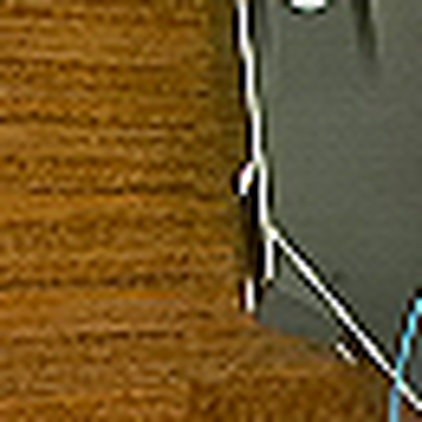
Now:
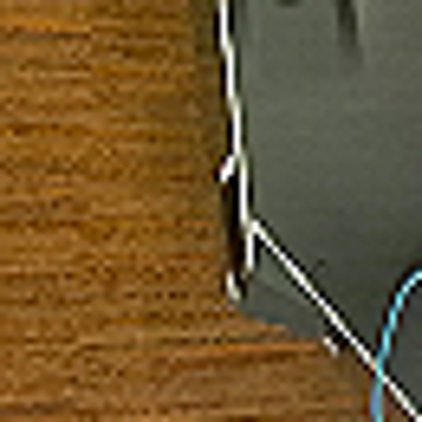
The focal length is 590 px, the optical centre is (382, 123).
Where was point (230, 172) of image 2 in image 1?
[249, 178]
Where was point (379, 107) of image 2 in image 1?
[396, 116]
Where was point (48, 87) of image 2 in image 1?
[67, 94]
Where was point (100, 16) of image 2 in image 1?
[118, 24]
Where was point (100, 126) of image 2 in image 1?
[118, 132]
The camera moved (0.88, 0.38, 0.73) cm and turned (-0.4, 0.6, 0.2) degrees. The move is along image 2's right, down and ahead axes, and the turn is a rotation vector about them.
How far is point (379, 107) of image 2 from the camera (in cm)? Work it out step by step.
Same point in image 1: (396, 116)
Lens distortion: small
With the camera's turn undone = (396, 116) rotated by (0.4, -0.6, -0.2) degrees = (390, 112)
Shift in x = 390 − 379 = 11 px
Pixels from centre = 390 − 382 = 8 px
Depth = (focal length × move right − pixels from centre × move ahead) ÷ shift = (590 × 0.88 − 8 × 0.73) ÷ 11 = (519.2 − 5.84) ÷ 11 = 513.36 ÷ 11 = 46.7 cm
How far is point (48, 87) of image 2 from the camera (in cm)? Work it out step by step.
Same point in image 1: (67, 94)
Lens distortion: small
With the camera's turn undone = (67, 94) rotated by (0.4, -0.6, -0.2) degrees = (59, 91)
Shift in x = 59 − 48 = 11 px
Pixels from centre = 59 − 382 = -323 px
Depth = (focal length × move right − pixels from centre × move ahead) ÷ shift = (590 × 0.88 − (-323) × 0.73) ÷ 11 = (519.2 − (-235.79)) ÷ 11 = 754.99 ÷ 11 = 68.6 cm
